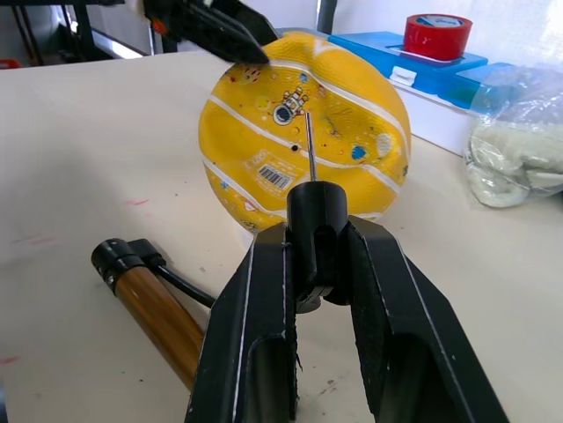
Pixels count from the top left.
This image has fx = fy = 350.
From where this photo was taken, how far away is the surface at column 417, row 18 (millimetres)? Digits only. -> 557
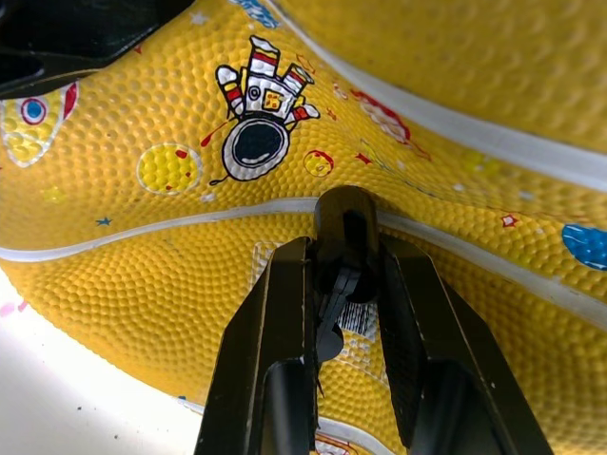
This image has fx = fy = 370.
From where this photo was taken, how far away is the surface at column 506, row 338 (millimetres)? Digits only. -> 84
